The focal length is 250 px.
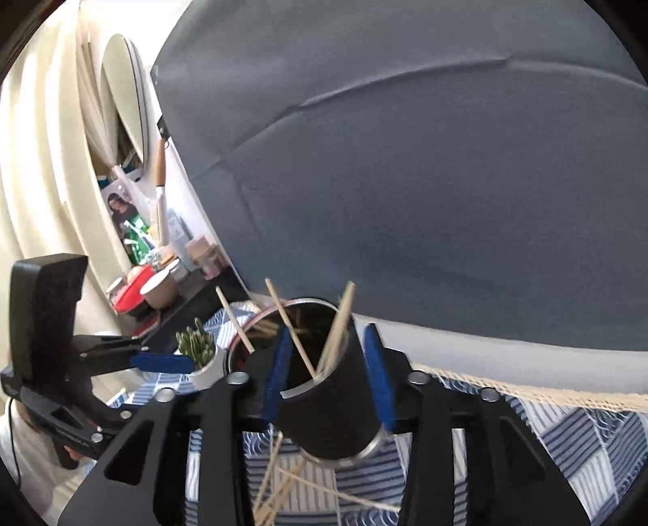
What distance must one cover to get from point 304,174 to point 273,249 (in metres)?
0.169

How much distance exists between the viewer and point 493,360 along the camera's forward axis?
0.249 metres

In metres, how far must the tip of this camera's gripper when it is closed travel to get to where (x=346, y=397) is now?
0.058

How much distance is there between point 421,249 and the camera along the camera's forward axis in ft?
0.816

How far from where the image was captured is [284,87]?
0.216 metres

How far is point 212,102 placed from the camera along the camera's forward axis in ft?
0.942

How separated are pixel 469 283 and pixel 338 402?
0.184m

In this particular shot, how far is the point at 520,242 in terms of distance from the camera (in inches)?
6.81

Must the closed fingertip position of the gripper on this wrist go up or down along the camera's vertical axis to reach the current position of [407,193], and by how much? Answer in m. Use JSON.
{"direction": "up", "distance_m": 0.109}

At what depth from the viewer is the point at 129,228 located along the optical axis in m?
0.810

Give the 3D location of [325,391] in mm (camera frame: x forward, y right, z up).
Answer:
(139, 1, -74)

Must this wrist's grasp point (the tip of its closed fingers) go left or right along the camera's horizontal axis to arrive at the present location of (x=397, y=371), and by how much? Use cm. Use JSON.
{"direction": "right", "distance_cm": 2.7}

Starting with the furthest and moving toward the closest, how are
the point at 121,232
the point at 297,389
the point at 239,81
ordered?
the point at 121,232, the point at 239,81, the point at 297,389

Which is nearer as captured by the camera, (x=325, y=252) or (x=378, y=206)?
(x=378, y=206)

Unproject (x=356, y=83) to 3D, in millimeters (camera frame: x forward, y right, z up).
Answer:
(177, 30, 166)

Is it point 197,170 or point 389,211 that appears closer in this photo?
point 389,211

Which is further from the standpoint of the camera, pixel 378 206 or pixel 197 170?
pixel 197 170

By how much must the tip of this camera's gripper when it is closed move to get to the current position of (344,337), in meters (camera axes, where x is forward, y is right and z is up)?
(0.035, 0.014, -0.009)

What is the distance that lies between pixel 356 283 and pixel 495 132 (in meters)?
0.258

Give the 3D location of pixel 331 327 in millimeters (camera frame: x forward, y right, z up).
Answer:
(203, 7, -48)

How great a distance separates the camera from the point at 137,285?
516mm

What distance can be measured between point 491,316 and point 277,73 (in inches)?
14.39

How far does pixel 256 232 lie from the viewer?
422 millimetres

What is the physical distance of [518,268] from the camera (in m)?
0.187

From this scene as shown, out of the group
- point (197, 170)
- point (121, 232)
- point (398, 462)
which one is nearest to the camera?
point (398, 462)

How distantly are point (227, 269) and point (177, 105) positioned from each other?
1.313 feet

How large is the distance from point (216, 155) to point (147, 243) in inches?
24.30
